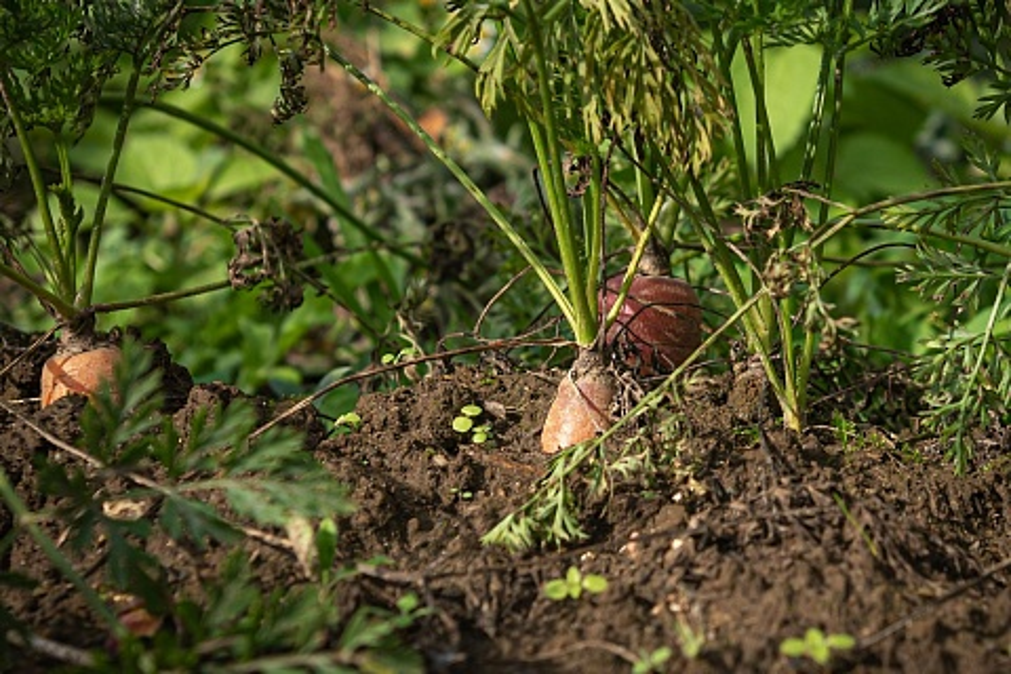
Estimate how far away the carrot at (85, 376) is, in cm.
183.6
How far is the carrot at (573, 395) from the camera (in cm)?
177.8
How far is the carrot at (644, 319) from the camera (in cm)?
185.2
